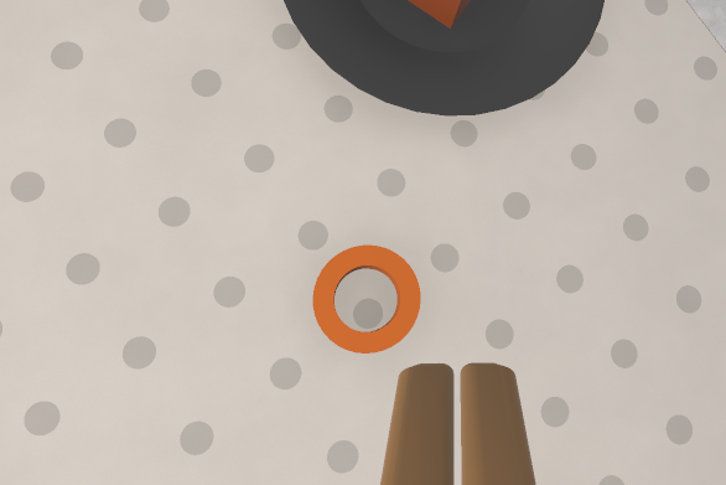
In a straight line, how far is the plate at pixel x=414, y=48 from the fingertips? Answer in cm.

approx. 30.7 centimeters

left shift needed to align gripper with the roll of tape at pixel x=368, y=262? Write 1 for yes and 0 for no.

1

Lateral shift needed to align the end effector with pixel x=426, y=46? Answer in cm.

left by 1.5 centimeters

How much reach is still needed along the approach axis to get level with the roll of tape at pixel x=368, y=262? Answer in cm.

approx. 21.4 centimeters

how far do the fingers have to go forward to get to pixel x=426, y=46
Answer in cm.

approx. 30.6 centimeters

